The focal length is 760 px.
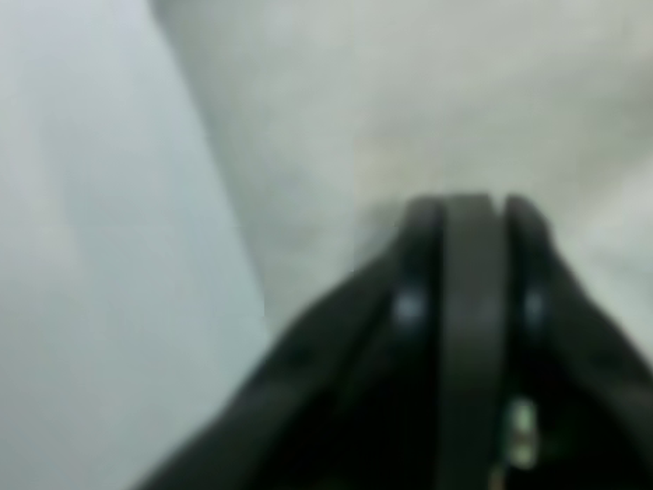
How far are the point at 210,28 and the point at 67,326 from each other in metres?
0.057

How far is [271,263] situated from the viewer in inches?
5.66

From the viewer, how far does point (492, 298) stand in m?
0.093

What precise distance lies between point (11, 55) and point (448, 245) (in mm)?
82

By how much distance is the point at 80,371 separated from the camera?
0.467 feet

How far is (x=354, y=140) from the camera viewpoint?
0.464ft

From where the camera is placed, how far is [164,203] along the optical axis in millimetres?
139

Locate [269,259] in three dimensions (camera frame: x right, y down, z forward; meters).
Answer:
(-0.010, 0.003, 0.144)

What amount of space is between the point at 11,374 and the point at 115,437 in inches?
0.81

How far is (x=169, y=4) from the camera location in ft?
0.450

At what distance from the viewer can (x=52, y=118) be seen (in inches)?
5.43

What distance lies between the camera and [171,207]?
13.9 centimetres

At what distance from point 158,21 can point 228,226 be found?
3.6cm

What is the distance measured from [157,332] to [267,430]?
7.1cm

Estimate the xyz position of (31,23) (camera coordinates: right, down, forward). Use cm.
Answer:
(-4.7, -3.6, 13.6)

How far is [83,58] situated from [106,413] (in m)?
0.061

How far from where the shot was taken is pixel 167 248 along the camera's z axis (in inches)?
5.49

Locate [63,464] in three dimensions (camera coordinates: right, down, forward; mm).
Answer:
(-46, 40, 145)
